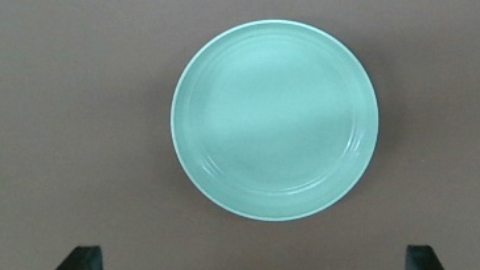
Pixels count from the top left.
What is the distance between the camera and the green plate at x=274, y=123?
51.0 centimeters
